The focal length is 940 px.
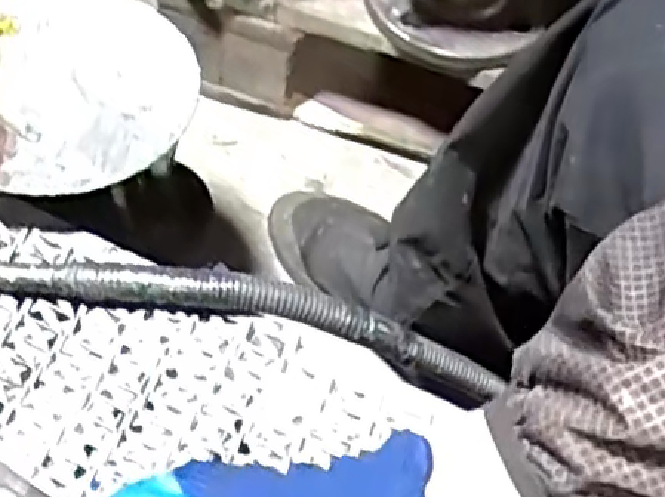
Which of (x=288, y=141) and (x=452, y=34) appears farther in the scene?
(x=288, y=141)

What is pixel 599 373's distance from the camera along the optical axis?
282mm

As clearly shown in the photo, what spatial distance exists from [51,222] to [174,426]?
0.15 metres

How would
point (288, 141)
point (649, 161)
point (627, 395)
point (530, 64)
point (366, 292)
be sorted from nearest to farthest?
point (627, 395) → point (649, 161) → point (530, 64) → point (366, 292) → point (288, 141)

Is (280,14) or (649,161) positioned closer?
(649,161)

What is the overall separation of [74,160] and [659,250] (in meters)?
0.34

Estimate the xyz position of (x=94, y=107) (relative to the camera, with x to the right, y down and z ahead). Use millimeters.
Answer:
(-141, -84, 551)

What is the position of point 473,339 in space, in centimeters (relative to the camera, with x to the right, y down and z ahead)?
(8.8, 5.7, 59.0)

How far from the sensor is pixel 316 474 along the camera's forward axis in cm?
33.7

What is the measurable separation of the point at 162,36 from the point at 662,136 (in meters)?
0.34

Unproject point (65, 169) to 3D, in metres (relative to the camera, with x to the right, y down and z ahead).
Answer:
(-0.152, -0.045, 0.530)

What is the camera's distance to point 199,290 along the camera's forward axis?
0.52 metres

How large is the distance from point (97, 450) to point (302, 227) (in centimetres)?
31.9

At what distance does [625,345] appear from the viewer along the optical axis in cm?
28.7

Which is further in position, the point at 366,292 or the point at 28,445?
the point at 366,292

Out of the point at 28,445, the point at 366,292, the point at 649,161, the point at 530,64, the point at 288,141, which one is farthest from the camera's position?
the point at 288,141

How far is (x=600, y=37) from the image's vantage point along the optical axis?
14.21 inches

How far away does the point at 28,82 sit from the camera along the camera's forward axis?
560mm

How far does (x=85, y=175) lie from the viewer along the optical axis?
531mm

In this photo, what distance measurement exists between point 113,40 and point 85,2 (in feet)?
0.12

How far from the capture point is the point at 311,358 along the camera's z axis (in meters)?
0.53

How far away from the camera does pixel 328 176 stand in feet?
2.81

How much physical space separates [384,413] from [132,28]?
0.28 meters
